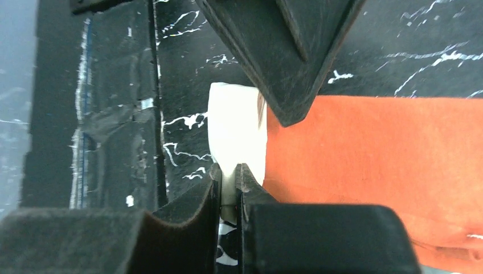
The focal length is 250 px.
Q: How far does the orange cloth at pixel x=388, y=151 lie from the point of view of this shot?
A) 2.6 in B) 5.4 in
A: B
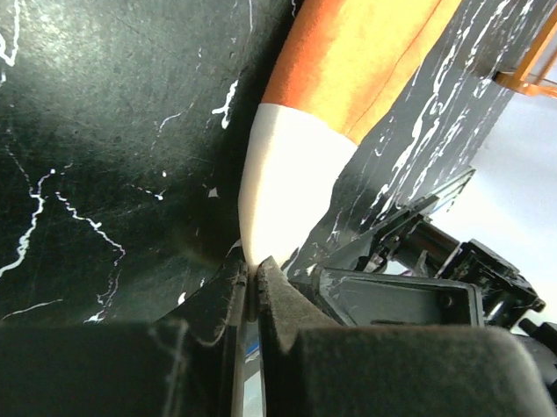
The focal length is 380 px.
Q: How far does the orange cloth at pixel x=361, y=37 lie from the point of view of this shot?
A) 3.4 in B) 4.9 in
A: B
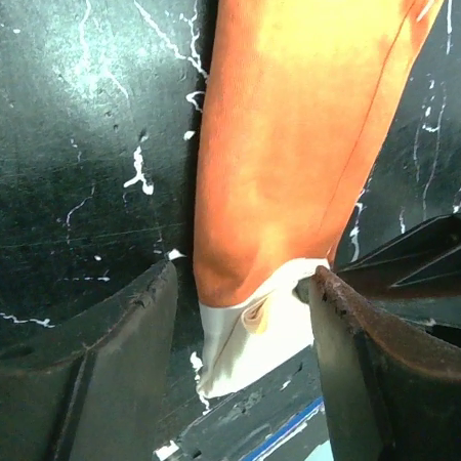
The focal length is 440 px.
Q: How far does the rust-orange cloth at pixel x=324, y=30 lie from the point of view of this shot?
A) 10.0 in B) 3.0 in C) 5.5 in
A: C
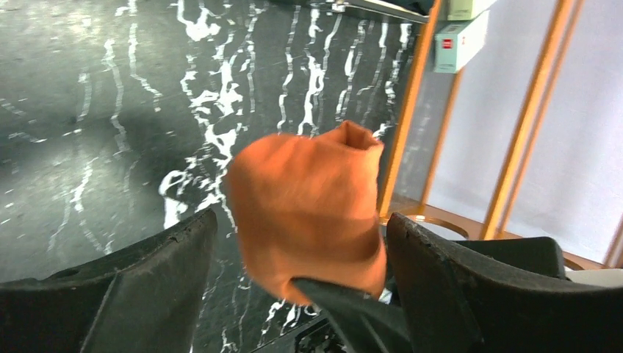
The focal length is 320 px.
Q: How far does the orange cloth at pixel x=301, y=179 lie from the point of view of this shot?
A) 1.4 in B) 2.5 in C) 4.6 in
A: C
